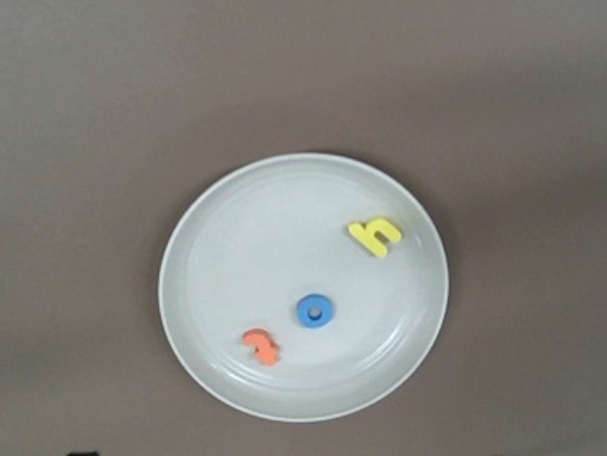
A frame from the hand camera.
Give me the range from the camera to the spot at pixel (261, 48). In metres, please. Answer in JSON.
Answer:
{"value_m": 0.422}
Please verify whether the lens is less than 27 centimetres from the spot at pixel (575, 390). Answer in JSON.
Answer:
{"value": false}
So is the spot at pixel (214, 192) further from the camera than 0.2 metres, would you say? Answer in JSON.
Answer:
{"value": true}
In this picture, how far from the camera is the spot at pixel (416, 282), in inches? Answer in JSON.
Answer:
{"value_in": 18.3}
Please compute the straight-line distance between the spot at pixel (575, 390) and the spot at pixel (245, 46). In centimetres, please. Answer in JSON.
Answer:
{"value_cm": 36.5}
